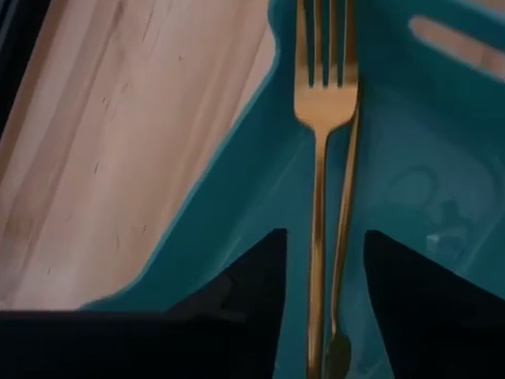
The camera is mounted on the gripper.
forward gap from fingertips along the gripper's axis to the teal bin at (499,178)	0.070 m
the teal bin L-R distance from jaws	right: 0.090 m
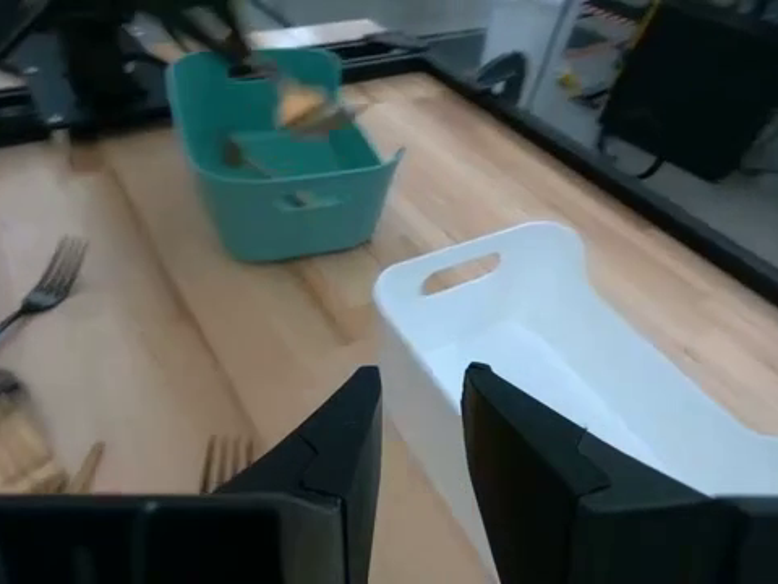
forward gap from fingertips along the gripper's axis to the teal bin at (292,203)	0.243 m
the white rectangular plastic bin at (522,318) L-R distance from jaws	right: 0.088 m
